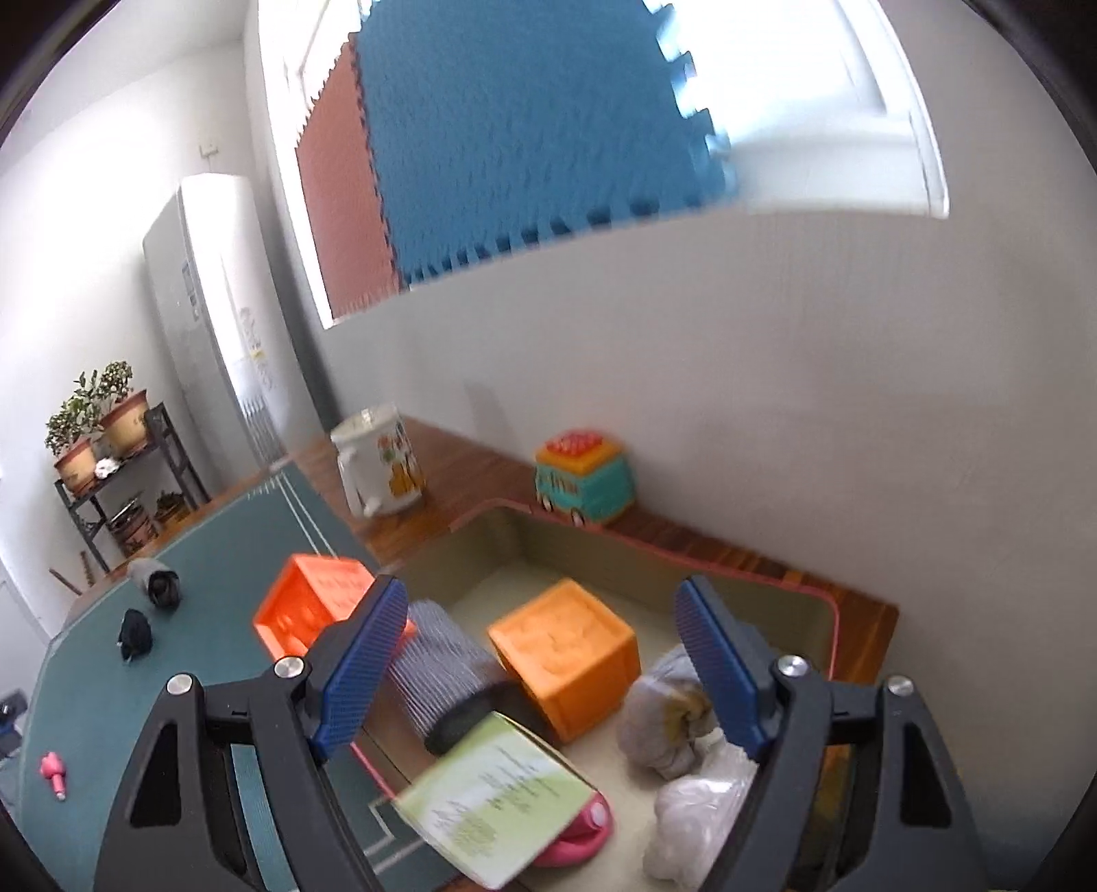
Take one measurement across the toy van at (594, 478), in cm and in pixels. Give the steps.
Physical size ≈ 8.8 cm
Edge pixels: (534, 478), (634, 478)
Apparent size = 634 − 534 = 100 px
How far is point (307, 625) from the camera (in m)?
0.161
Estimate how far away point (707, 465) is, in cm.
27.4
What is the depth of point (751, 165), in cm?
19.0
